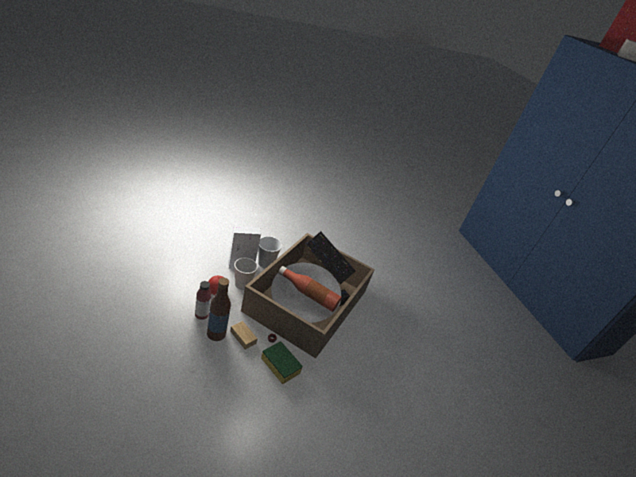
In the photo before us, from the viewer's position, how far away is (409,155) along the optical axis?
2822 millimetres

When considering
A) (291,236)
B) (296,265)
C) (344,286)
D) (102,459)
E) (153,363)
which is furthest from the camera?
(291,236)

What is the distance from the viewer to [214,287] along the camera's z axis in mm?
1436

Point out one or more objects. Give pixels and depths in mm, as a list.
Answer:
- box (244, 244): 1534 mm
- block (243, 335): 1339 mm
- bottle (312, 289): 1432 mm

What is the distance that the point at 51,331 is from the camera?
4.015ft

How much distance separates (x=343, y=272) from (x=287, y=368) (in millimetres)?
411

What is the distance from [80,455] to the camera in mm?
995

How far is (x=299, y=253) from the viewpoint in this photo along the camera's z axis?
168.2cm

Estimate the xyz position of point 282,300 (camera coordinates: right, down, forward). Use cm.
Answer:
(-12.1, 21.0, 146.3)

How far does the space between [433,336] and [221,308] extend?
788mm

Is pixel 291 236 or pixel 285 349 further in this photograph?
pixel 291 236

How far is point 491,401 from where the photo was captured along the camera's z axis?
4.586 ft

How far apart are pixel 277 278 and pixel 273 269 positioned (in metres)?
0.03

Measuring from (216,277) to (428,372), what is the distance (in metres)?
0.78

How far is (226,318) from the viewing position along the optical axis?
1286 millimetres

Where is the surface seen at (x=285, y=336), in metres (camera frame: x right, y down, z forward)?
(-0.104, 0.318, 1.390)

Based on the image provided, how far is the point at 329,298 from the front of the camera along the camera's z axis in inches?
55.79

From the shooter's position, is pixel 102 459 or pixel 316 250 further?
pixel 316 250
